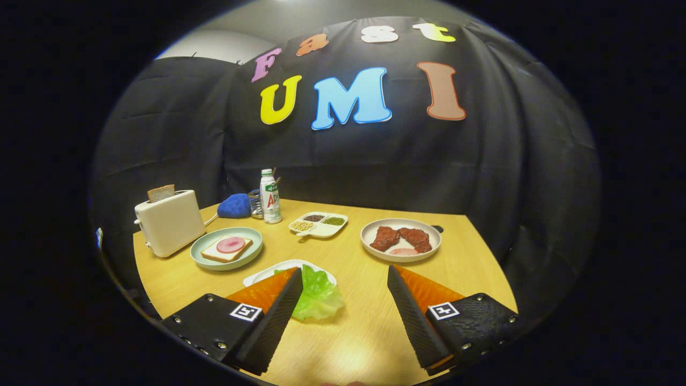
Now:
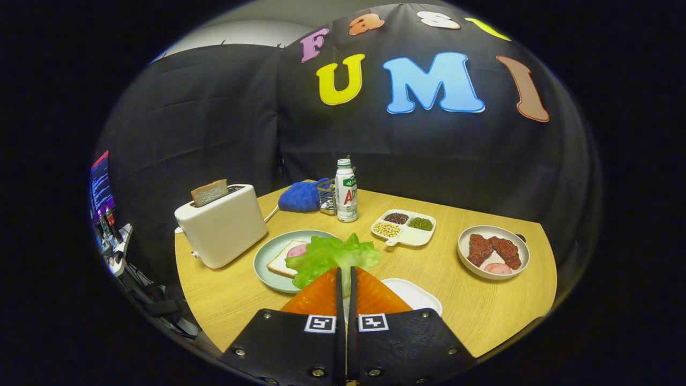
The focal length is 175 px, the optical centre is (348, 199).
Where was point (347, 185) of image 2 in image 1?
[268, 190]
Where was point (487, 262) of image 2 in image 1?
[393, 248]
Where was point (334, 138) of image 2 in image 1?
[268, 155]
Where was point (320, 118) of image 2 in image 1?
[258, 136]
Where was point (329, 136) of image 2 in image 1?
[264, 152]
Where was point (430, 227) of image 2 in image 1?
[341, 223]
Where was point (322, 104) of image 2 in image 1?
[261, 123]
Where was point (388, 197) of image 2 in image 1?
[312, 204]
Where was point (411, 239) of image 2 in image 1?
[321, 232]
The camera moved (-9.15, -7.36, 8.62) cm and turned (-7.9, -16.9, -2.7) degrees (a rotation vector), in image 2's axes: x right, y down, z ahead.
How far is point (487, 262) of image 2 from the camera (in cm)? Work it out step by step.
In image 1: (393, 248)
Lens distortion: too large to triangulate
Estimated depth ~ 26.9 cm
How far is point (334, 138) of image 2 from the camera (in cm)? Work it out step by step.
In image 1: (268, 155)
Lens distortion: too large to triangulate
Estimated depth ~ 80.7 cm
